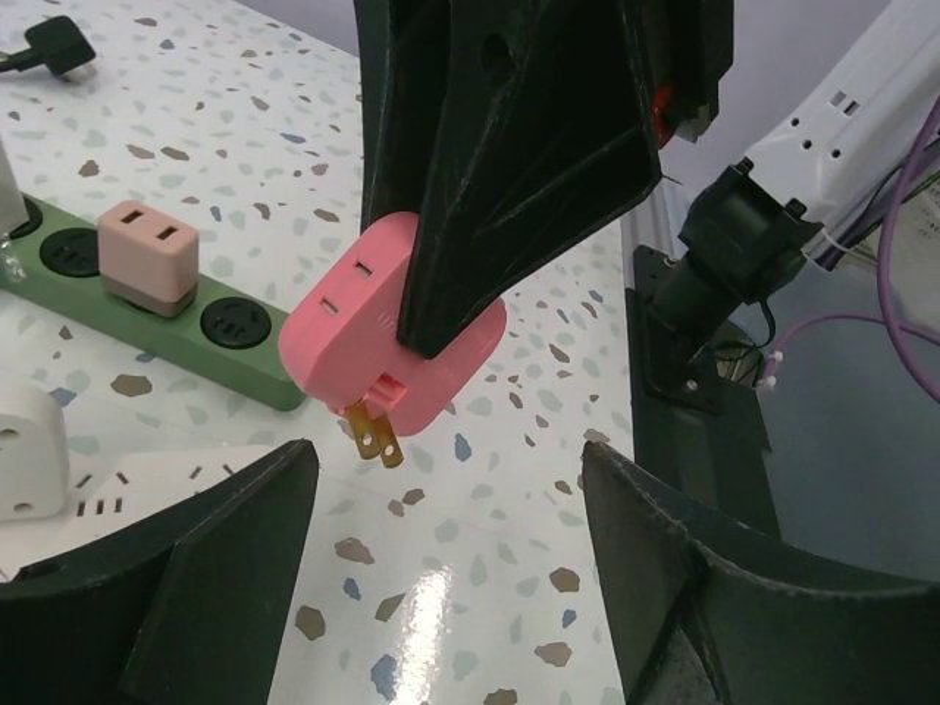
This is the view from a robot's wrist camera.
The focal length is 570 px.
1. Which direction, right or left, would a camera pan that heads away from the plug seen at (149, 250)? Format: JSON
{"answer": "right"}
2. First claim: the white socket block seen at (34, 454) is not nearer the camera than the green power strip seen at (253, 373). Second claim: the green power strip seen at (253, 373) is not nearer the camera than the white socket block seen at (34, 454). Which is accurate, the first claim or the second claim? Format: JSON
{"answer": "the second claim"}
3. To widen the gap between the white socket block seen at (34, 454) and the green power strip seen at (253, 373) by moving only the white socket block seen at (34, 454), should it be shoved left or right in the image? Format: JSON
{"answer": "left"}
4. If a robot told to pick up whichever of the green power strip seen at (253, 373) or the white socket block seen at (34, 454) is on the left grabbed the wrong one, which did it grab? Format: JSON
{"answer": "the green power strip"}
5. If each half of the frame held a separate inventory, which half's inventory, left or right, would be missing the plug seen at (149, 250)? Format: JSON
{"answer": "right"}
